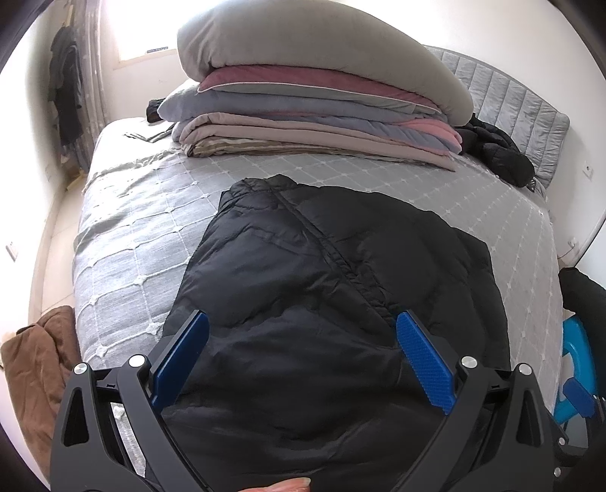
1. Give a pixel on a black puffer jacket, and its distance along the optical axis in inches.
(333, 288), 5.5 inches
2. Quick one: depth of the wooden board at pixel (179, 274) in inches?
No wooden board visible.
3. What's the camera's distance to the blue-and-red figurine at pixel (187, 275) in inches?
Blue-and-red figurine not found.
